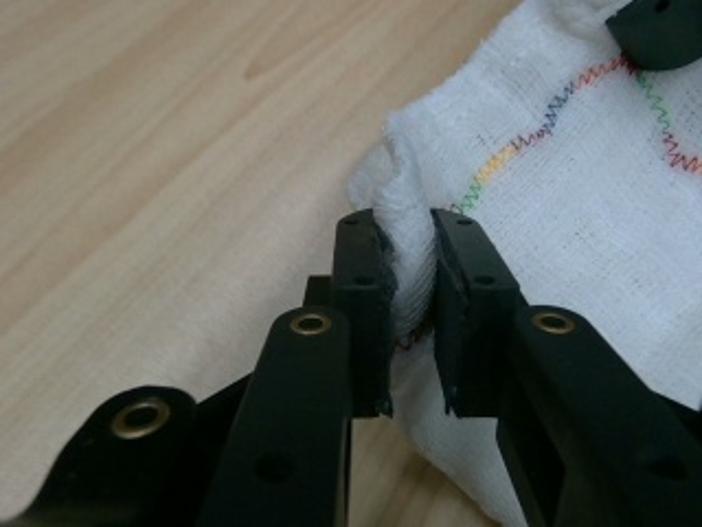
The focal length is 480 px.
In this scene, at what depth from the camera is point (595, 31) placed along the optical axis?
0.128 meters

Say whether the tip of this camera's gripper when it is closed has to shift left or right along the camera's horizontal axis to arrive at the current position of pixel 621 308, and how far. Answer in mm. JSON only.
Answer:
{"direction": "right", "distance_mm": 50}

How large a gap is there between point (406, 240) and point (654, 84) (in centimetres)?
9.0

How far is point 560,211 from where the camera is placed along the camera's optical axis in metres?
0.114

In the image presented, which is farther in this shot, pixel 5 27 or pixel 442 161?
pixel 5 27

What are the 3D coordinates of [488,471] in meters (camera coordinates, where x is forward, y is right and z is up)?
(0.090, 0.027, -0.040)

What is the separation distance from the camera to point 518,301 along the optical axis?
0.259 ft

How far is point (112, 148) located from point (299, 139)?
0.182 ft

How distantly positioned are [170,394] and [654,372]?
0.095m

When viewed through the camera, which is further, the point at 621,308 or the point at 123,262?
the point at 123,262

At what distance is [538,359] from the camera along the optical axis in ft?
0.211

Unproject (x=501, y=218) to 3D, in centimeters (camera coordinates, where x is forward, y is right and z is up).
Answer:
(11.4, 3.7, 1.1)

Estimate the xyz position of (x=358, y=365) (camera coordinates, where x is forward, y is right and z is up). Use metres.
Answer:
(0.082, 0.001, -0.017)

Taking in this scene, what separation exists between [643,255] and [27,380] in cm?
15.1

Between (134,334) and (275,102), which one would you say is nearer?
(134,334)

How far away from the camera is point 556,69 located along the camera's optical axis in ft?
0.414

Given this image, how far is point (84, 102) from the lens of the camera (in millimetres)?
151

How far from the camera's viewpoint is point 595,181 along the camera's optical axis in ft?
0.387

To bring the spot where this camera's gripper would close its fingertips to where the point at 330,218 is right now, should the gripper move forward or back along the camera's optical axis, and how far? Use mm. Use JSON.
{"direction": "forward", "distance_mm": 25}

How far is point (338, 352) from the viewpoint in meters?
0.068

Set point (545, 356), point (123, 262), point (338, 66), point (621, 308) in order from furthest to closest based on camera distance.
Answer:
point (338, 66), point (123, 262), point (621, 308), point (545, 356)

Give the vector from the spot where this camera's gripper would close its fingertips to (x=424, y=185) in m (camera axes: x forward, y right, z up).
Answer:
(0.007, 0.008, 0.014)

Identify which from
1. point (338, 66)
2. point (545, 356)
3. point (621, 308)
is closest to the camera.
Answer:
point (545, 356)

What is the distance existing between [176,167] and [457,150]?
0.080 meters

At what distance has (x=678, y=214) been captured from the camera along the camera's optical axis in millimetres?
114

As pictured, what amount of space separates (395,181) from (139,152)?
0.085 metres

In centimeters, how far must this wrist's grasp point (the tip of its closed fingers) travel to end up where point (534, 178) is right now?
4.2
